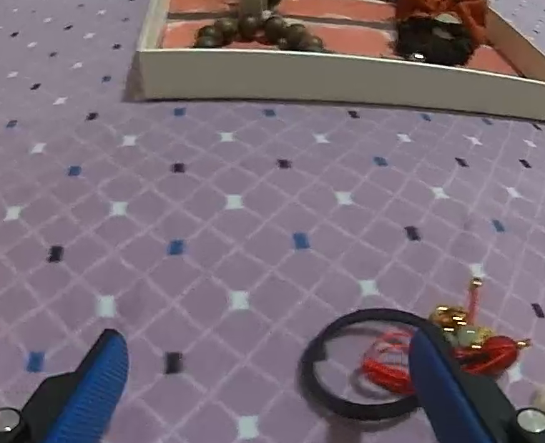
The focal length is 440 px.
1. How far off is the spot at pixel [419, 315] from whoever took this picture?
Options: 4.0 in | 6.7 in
6.7 in
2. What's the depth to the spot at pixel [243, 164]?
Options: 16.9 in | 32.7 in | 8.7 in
8.7 in
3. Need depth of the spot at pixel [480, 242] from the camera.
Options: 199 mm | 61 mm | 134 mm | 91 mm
199 mm
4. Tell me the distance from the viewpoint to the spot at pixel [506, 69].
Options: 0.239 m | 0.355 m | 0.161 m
0.355 m
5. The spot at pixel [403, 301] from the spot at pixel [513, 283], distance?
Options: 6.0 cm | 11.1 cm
6.0 cm
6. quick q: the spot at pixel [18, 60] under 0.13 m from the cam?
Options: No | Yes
No
